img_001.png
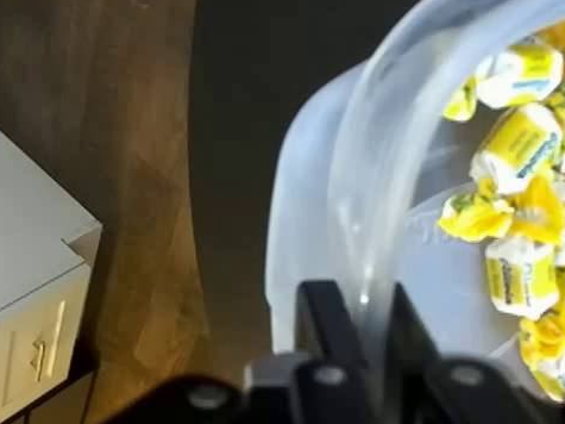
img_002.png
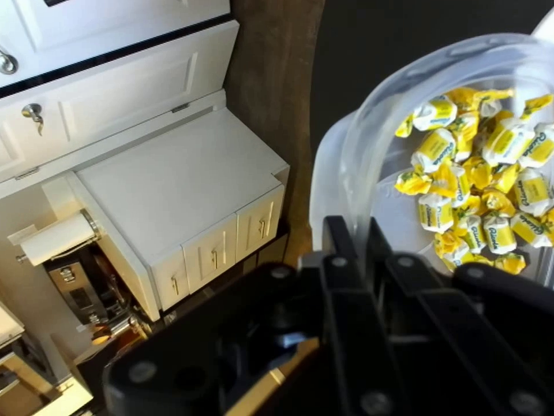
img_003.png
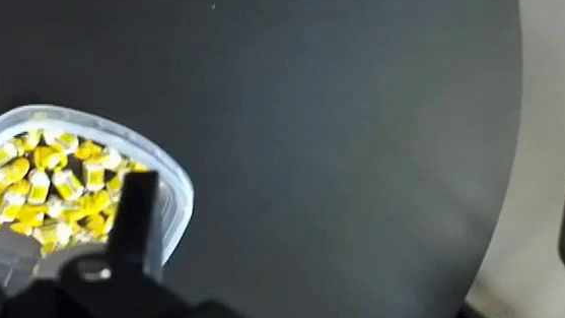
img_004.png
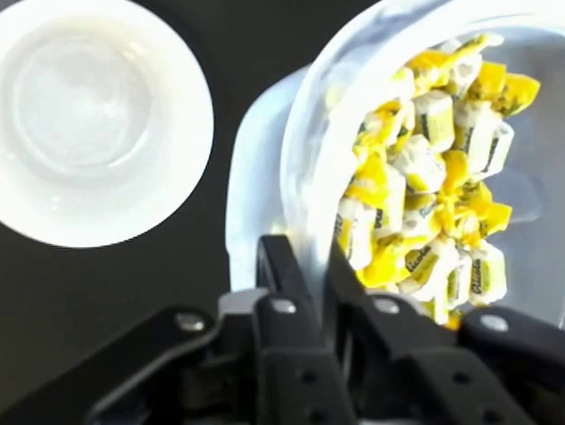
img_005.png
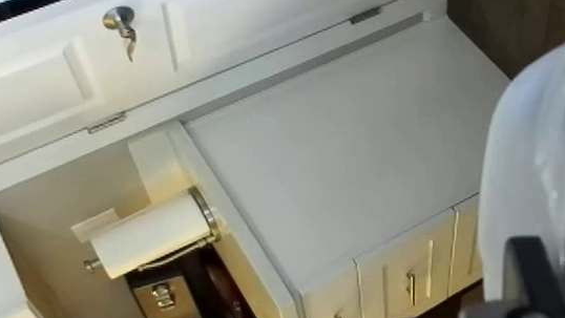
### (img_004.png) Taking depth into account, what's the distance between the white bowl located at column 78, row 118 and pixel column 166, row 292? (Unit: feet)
0.5 feet

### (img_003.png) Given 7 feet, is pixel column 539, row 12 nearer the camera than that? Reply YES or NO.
YES

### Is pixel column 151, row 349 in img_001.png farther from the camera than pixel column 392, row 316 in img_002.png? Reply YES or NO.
YES

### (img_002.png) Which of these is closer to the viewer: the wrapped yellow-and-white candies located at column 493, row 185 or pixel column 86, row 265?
the wrapped yellow-and-white candies located at column 493, row 185

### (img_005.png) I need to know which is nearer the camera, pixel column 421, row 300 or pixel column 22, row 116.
pixel column 22, row 116

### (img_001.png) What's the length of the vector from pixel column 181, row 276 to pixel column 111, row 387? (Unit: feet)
1.8 feet

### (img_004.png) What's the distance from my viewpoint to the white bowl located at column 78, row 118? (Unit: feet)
1.5 feet

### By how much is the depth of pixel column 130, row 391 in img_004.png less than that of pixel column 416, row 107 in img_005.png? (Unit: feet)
6.4 feet

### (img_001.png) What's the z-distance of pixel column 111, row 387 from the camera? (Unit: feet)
7.3 feet

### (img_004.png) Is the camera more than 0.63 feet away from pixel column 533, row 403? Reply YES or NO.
NO

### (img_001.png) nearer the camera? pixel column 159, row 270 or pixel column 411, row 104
pixel column 411, row 104

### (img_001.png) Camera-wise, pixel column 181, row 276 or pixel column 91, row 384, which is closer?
pixel column 181, row 276

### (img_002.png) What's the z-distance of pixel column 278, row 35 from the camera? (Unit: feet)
5.4 feet

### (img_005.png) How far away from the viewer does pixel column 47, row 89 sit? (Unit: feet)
5.9 feet

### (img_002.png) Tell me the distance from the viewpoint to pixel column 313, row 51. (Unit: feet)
5.1 feet

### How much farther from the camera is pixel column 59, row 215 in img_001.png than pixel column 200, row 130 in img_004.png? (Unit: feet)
5.0 feet

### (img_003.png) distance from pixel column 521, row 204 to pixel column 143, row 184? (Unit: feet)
3.2 feet

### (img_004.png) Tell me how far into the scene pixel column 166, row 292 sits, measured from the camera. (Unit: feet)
1.7 feet

